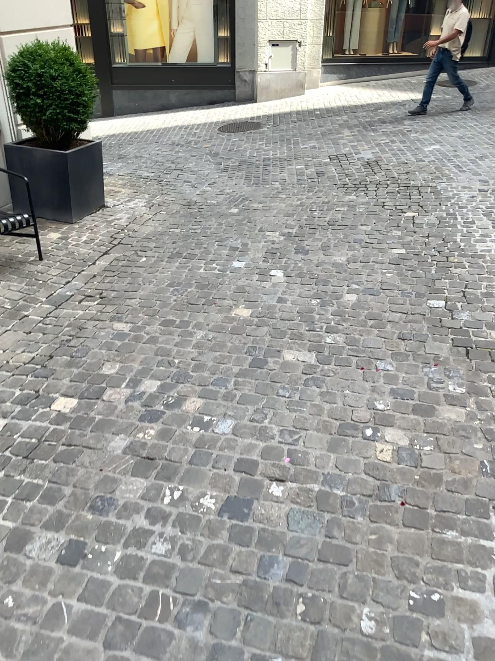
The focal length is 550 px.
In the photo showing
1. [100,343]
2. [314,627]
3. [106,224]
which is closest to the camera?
[314,627]

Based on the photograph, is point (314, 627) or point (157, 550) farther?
point (157, 550)

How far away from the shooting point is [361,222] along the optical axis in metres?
4.67

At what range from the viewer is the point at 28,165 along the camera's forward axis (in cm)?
461

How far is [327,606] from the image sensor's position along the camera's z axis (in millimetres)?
1572

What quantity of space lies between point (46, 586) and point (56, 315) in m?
1.98

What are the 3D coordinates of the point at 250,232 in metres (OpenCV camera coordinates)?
(0.03, -0.76, 4.58)

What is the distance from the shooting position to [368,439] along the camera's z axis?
2.22 m

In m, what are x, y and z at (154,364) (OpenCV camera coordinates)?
(-0.47, 0.21, 2.80)

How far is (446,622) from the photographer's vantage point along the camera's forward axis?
60.1 inches

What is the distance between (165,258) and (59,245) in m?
0.93

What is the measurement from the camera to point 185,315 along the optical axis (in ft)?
10.8

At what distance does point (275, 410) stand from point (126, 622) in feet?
3.56

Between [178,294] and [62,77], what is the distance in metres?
2.30

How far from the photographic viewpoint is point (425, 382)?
255 centimetres

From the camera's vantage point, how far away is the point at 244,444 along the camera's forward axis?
2.23 meters

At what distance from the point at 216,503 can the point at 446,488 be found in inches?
32.3

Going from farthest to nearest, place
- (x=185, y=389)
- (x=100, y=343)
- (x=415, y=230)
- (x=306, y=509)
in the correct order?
1. (x=415, y=230)
2. (x=100, y=343)
3. (x=185, y=389)
4. (x=306, y=509)

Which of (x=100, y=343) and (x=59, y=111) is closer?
(x=100, y=343)

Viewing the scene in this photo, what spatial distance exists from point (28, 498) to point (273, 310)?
1.76 m

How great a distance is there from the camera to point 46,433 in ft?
7.66

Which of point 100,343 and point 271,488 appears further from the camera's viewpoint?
point 100,343

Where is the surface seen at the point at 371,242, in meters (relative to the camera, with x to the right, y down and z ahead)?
(0.96, -0.62, 4.22)
